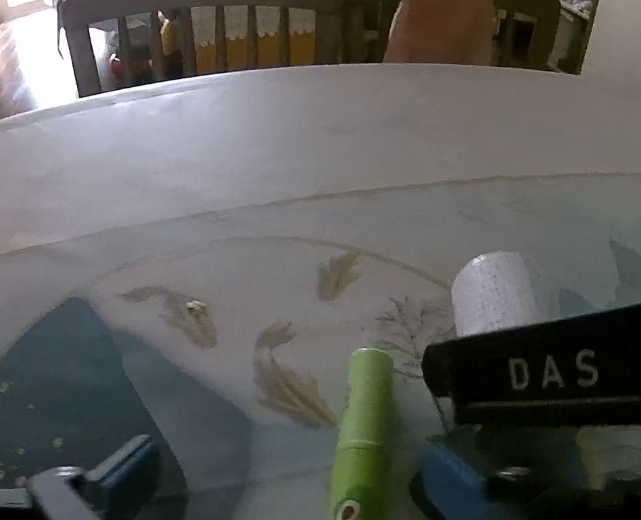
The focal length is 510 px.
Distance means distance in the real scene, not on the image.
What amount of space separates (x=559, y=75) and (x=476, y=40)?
47.9 cm

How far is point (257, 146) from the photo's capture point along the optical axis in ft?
1.02

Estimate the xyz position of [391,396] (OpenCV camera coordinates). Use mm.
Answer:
(25, 48, 174)

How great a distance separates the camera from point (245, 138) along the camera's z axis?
318mm

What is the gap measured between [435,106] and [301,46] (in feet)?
4.71

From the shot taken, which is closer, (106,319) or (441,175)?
(106,319)

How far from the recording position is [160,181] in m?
0.28

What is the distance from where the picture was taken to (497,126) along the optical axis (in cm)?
35.7

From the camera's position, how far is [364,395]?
6.65 inches

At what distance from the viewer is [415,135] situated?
334 millimetres

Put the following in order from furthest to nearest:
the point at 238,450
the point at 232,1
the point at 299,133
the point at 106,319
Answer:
the point at 232,1 → the point at 299,133 → the point at 106,319 → the point at 238,450

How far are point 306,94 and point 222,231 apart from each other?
0.17 metres

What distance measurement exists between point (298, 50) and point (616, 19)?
3.499 ft

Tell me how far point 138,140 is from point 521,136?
26.9 centimetres

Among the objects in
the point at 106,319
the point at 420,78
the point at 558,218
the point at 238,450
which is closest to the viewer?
the point at 238,450

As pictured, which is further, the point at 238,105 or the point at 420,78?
the point at 420,78

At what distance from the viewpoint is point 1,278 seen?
22.2 centimetres

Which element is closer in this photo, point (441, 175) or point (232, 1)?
point (441, 175)

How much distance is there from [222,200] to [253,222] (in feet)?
0.09

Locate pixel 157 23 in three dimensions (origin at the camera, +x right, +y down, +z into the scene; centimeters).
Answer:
(-26.9, -41.1, 77.2)

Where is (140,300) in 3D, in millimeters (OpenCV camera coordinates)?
(-80, 17, 215)

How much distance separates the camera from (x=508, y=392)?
0.319 feet

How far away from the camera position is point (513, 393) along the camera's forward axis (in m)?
0.10
